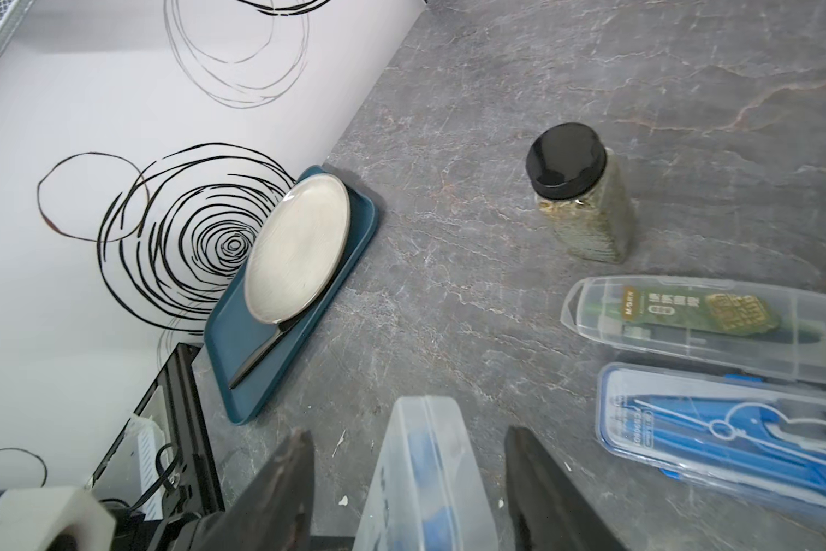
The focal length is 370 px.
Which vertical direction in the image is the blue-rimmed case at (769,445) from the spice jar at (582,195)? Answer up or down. down
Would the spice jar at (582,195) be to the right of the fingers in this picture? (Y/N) Y
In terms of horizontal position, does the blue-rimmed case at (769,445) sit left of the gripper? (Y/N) N
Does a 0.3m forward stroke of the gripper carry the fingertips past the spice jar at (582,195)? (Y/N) Y
